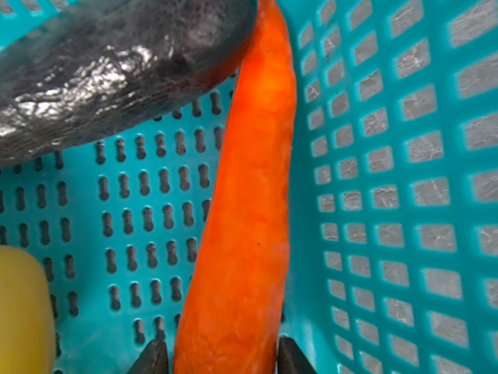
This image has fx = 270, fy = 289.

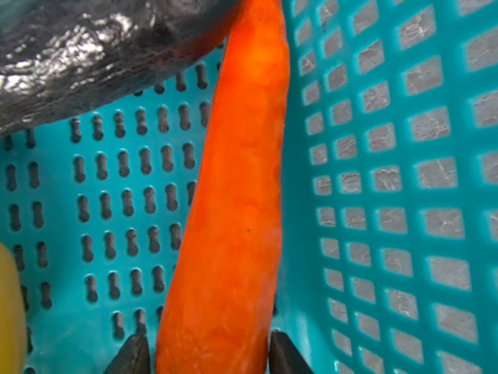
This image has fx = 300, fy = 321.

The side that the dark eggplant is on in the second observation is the left.
